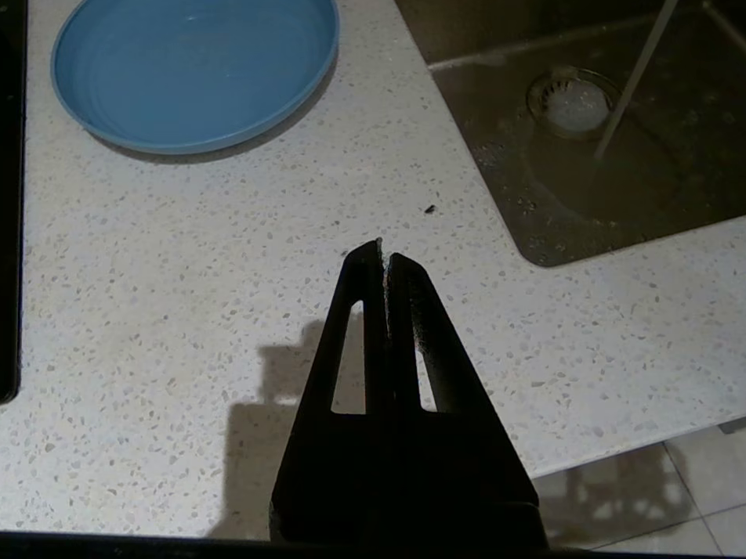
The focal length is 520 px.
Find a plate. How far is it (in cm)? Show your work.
Location: (196, 66)
Edges: (51, 76), (329, 76)
Span in pixels = 329 - 51 = 278 px
True span ≈ 18.7 cm
Depth = focal length * true span / span in pixels = 520 * 18.7 / 278 = 35.0 cm
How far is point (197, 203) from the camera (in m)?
0.32
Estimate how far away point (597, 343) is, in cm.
26.9
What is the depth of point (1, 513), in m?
0.26
